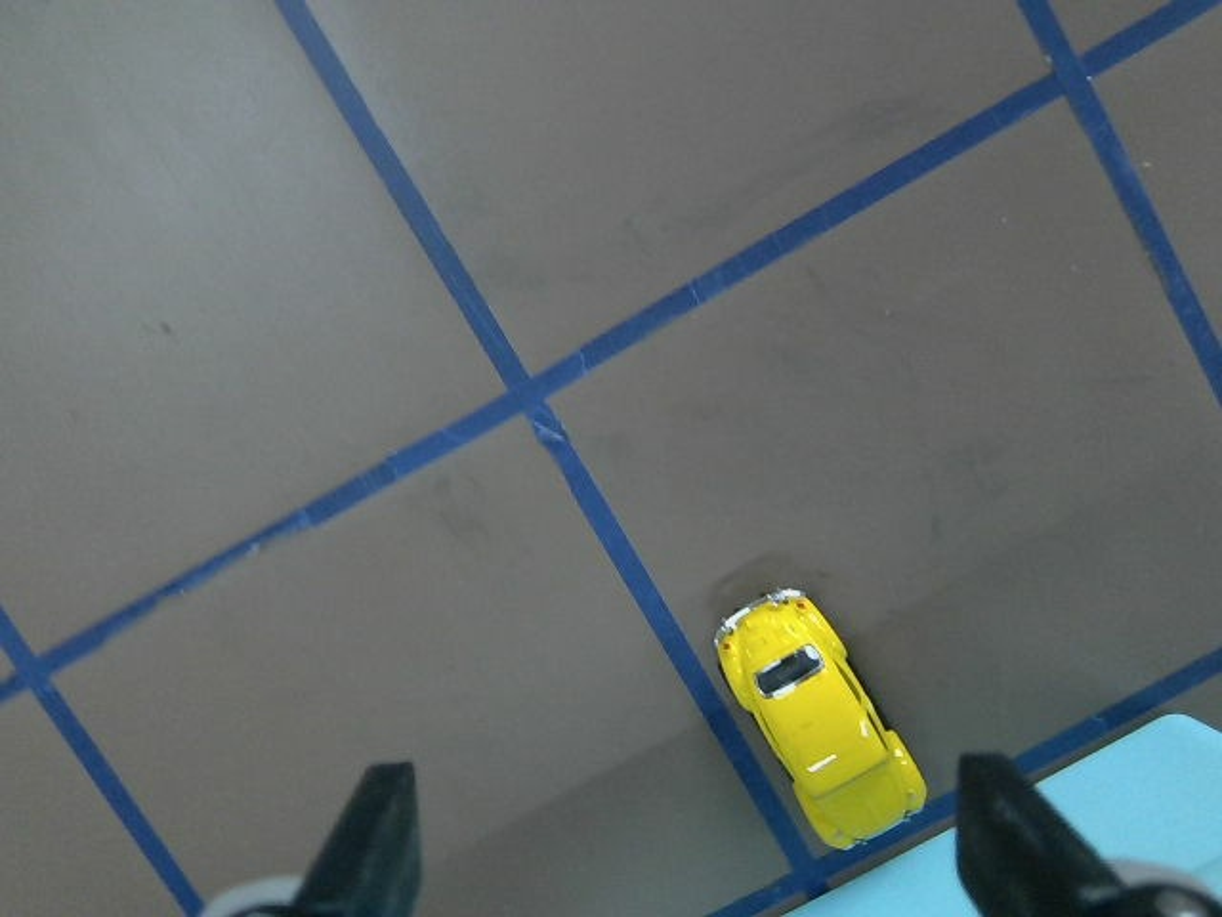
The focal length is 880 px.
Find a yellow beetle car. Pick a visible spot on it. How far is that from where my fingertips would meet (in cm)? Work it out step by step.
Where the fingertips would meet: pixel (682, 784), depth: about 16.0 cm
Yellow beetle car: pixel (783, 658), depth: about 33.7 cm
Forward = object depth - fingertip depth = 33.7 - 16.0 = 17.7 cm
Right of the fingertips: about 5.1 cm
Down from the fingertips: about 1.9 cm
Total distance = sqrt(forward^2 + right^2 + down^2) = sqrt(17.7^2 + 5.1^2 + 1.9^2) = 18.5 cm
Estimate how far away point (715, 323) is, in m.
0.348
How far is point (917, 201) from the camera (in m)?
0.340
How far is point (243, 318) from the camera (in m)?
0.352
